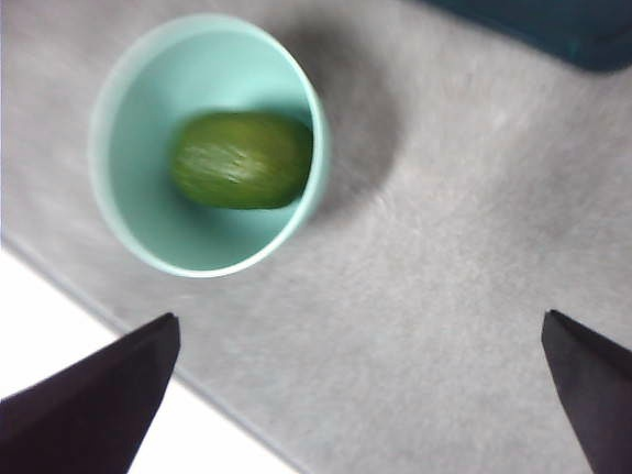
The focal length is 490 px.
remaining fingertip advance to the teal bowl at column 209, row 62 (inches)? About 6 in.
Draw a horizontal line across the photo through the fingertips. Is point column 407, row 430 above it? No.
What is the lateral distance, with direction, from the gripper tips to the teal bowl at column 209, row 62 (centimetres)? It comes to 8 cm to the left.
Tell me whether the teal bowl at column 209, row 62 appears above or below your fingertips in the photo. The teal bowl at column 209, row 62 appears above the fingertips in the photo.
